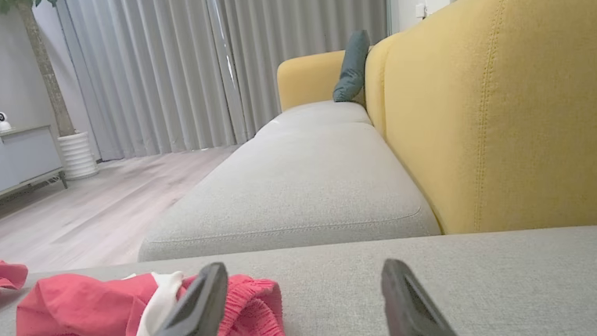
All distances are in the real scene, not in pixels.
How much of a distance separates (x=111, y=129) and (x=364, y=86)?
2.854 metres

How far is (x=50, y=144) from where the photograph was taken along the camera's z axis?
298.4 centimetres

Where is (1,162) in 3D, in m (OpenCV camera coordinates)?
(-1.922, -0.039, 2.514)

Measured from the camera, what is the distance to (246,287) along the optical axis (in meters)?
0.254

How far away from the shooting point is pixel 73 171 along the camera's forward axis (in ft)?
10.858

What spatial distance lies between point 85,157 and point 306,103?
1999 millimetres

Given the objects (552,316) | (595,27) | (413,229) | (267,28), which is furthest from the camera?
(267,28)

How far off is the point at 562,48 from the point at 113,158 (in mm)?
4340

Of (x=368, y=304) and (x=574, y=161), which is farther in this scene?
(x=574, y=161)

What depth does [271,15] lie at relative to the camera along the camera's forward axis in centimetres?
377.1

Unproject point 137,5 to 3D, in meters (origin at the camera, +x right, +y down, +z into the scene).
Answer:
(-1.477, -1.469, 3.841)

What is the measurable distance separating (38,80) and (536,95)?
392.2 centimetres

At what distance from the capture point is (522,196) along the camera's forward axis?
0.546 m

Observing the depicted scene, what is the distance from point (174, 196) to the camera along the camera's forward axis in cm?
234.3

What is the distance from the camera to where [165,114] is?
4034mm

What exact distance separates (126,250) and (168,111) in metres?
2.663

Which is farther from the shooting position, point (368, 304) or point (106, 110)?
point (106, 110)

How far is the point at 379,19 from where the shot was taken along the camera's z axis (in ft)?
12.105

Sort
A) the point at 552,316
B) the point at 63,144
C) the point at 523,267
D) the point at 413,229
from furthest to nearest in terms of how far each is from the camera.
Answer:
the point at 63,144
the point at 413,229
the point at 523,267
the point at 552,316

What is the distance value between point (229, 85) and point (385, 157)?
3.157 metres

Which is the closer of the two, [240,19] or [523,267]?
[523,267]

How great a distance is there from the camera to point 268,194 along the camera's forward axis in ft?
2.514

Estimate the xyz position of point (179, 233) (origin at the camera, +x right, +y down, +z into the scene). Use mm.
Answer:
(-219, 119, 700)
